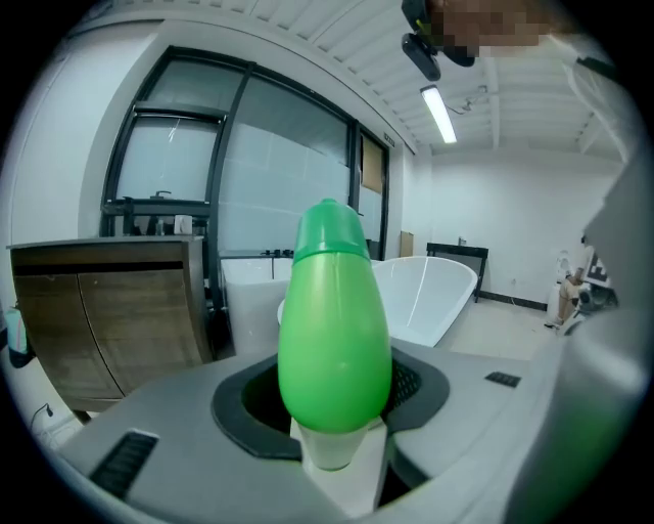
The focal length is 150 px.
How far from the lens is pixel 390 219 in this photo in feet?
8.08

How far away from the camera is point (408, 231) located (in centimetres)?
250.2

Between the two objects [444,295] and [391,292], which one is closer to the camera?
[444,295]

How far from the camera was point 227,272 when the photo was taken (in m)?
0.73

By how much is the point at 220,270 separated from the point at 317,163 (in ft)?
4.87

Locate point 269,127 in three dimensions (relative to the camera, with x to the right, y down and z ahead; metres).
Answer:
(-0.568, -1.299, 1.177)

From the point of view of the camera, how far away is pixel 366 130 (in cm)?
191.4

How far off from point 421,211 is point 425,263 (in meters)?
1.98

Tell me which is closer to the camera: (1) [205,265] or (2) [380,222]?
(1) [205,265]

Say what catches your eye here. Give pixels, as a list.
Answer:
- bottle (336, 329)

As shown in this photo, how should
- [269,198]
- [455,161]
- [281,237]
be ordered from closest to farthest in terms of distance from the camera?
1. [269,198]
2. [281,237]
3. [455,161]

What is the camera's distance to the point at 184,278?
0.33 meters

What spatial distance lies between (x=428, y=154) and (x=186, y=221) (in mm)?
3661

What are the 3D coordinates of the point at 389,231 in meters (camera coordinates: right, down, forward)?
(1.050, -0.494, 2.497)

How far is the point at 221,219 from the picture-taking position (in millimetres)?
1103

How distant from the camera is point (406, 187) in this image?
2.31 meters

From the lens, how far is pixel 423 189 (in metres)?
2.49

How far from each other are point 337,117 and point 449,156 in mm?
2246
